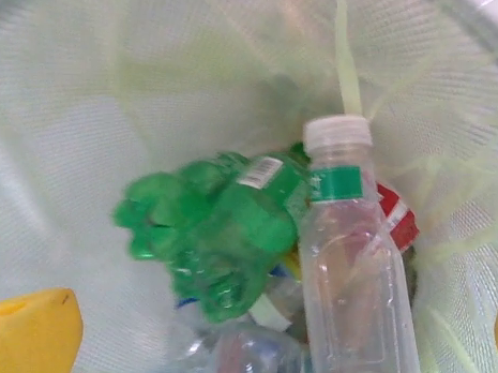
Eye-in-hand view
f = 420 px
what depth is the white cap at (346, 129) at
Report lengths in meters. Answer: Looks like 0.241 meters.
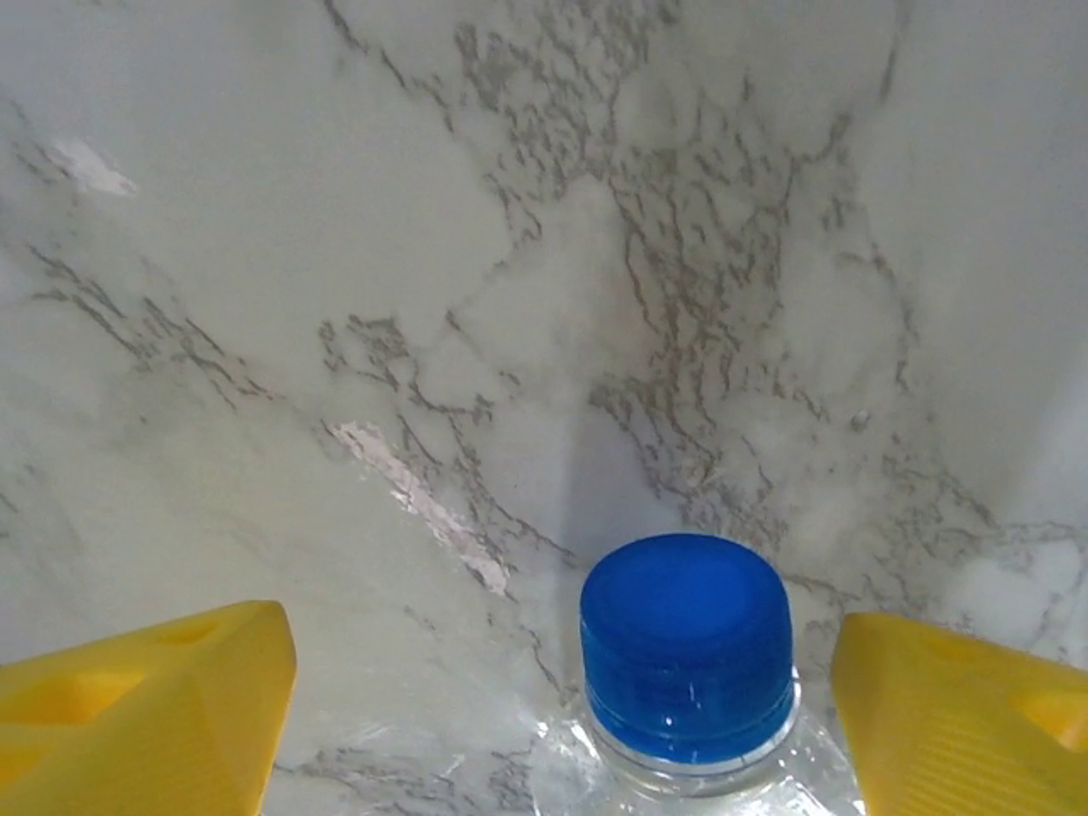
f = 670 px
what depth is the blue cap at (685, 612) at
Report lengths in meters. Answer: Looks like 0.090 meters.
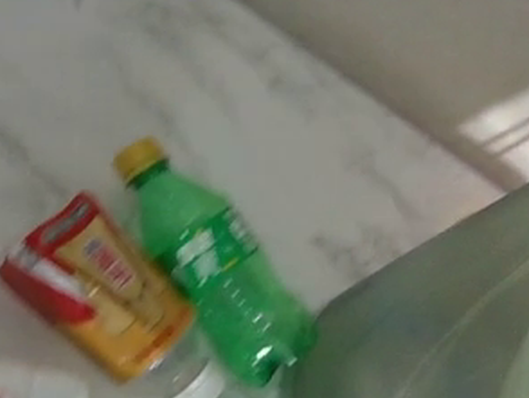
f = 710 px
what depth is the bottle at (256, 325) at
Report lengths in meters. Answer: Looks like 0.411 meters.
